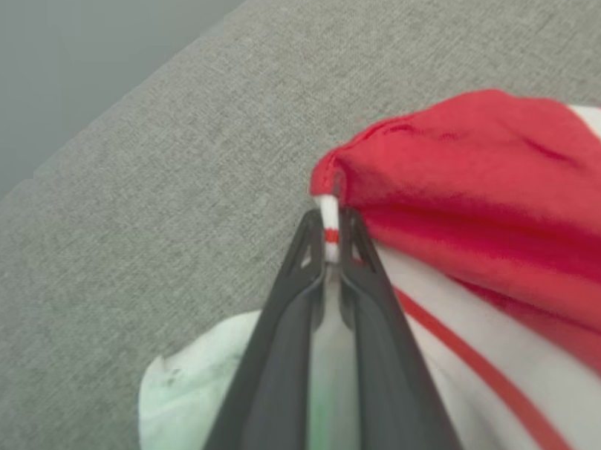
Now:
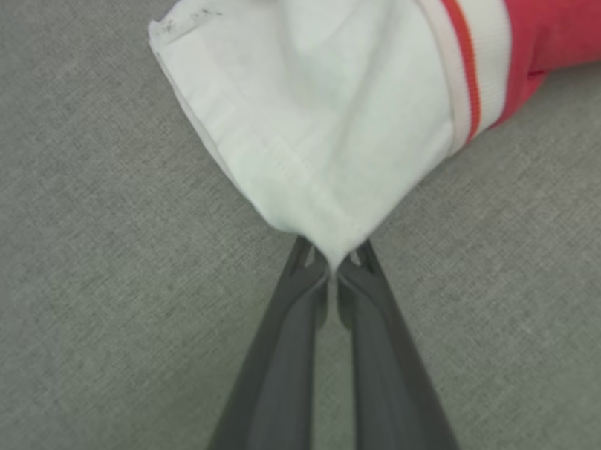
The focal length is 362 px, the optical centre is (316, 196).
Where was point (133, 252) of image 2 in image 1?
out of view
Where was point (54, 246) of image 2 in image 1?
out of view
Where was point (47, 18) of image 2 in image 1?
out of view
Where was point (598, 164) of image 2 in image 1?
out of view
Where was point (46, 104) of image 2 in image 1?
out of view
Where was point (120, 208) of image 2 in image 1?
out of view
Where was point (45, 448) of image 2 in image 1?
out of view
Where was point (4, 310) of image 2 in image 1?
out of view
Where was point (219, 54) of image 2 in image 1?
out of view
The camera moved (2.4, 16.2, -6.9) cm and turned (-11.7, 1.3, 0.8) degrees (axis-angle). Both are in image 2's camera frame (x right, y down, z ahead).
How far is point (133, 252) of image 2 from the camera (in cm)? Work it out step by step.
Match in image 1: out of view, so can't triangulate
Depth ~ 13.0 cm
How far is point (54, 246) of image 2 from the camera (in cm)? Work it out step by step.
Match in image 1: out of view, so can't triangulate
Depth ~ 13.3 cm
